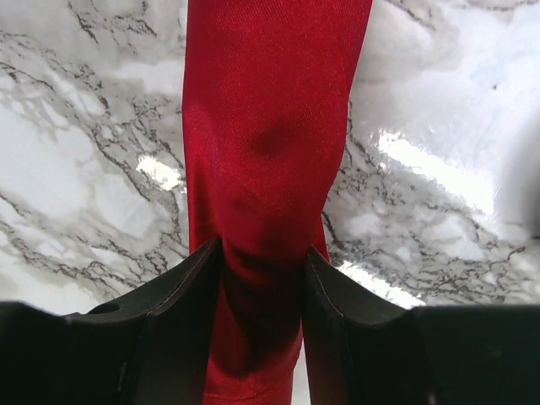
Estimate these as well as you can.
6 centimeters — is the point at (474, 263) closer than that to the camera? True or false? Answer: False
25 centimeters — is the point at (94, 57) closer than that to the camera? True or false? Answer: True
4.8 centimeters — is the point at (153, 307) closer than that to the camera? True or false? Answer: False
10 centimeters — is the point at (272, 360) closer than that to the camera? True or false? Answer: False
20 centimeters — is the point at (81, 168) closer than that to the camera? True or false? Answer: True
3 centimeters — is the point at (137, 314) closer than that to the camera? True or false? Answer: False
